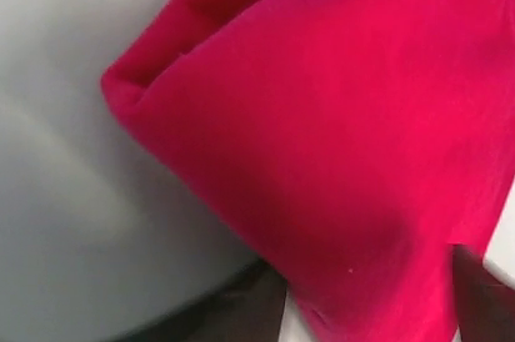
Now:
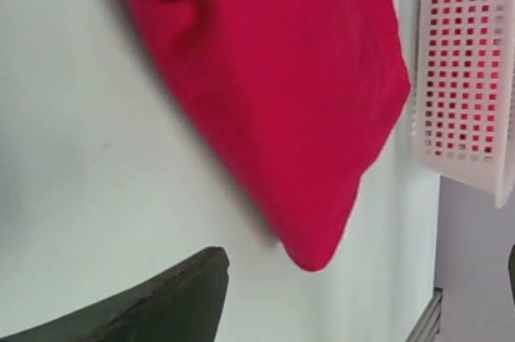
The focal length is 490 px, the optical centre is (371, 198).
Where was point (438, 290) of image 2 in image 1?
out of view
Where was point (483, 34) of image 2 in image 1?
out of view
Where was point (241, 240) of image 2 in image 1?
hidden
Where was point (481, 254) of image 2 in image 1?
out of view
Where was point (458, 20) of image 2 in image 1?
out of view
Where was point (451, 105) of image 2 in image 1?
out of view
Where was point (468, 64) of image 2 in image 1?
out of view
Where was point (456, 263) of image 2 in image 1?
out of view
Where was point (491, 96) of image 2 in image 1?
out of view
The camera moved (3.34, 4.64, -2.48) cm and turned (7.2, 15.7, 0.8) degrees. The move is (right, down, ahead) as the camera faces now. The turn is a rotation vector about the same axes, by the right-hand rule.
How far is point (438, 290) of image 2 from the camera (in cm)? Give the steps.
Match in image 1: out of view, so can't triangulate
Depth by eye ~ 80.8 cm
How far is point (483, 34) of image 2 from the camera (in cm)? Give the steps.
Match in image 1: out of view, so can't triangulate
Depth by eye ~ 47.6 cm
